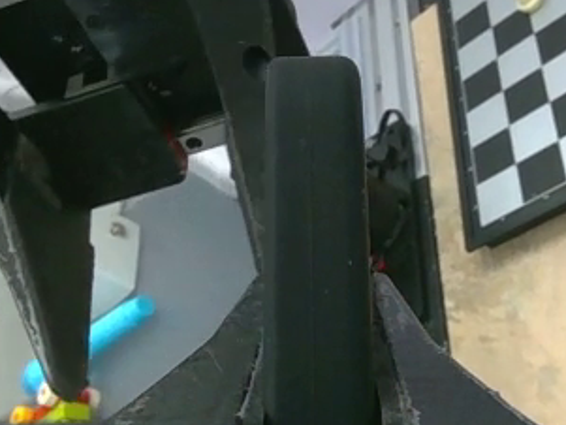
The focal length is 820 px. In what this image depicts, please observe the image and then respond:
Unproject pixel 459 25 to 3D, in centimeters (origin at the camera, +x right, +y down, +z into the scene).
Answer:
(15.2, -16.0, 68.7)

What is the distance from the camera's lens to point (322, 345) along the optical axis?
0.09 meters

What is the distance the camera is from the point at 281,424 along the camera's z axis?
0.08m

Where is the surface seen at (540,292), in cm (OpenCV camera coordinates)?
(17.1, 5.3, 53.3)

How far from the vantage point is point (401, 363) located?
0.10 meters

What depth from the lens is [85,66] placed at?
0.27 metres

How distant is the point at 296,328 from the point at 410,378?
1.7 centimetres

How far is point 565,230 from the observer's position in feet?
1.76

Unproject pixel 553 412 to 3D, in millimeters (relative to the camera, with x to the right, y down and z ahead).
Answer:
(164, 121, 488)

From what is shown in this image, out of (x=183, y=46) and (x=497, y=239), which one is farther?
(x=497, y=239)

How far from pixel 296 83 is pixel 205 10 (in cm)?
13.1

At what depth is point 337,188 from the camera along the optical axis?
0.09 meters

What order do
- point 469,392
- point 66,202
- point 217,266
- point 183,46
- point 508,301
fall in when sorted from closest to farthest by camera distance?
point 469,392
point 183,46
point 66,202
point 508,301
point 217,266

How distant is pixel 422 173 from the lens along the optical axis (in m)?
0.68

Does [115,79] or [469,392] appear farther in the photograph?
[115,79]

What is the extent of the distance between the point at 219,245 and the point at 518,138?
392 mm

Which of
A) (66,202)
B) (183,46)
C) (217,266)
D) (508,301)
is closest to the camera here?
(183,46)

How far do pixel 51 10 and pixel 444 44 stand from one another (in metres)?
0.49

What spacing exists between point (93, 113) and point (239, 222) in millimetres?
597

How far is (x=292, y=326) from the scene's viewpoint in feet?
0.29

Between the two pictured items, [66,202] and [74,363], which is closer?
[74,363]

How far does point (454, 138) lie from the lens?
0.63 m

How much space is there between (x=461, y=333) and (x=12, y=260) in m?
0.39
